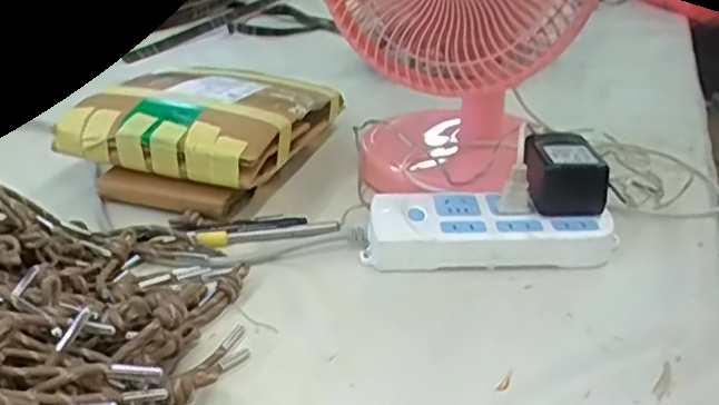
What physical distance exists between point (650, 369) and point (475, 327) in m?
0.110

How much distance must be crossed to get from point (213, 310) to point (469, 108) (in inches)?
13.38

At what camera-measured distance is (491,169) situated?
617 millimetres

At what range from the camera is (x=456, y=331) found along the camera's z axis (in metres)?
0.457

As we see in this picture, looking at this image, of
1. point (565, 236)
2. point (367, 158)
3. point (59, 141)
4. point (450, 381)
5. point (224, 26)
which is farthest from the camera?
point (224, 26)

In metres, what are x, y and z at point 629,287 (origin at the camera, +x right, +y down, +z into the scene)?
(0.192, 0.060, 0.489)

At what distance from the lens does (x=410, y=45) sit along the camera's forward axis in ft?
1.856

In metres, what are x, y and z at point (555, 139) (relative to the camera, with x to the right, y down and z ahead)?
(0.162, -0.052, 0.568)

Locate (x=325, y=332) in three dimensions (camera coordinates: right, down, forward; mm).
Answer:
(-23, 86, 457)

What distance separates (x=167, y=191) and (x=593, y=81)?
23.59 inches

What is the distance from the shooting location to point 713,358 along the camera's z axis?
431 millimetres

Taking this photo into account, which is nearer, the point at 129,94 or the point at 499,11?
the point at 499,11

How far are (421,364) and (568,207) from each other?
0.184m

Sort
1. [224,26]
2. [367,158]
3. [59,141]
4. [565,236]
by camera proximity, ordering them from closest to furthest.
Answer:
[565,236], [59,141], [367,158], [224,26]

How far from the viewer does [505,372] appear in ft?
1.384

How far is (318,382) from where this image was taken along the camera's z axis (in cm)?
41.2

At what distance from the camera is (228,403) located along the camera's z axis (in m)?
0.399

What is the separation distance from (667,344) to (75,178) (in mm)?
514

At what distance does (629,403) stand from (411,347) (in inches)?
5.17

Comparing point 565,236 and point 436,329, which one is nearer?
point 436,329

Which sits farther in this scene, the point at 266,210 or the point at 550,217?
the point at 266,210

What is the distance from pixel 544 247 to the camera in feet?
1.676

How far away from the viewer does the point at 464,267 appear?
0.515 m
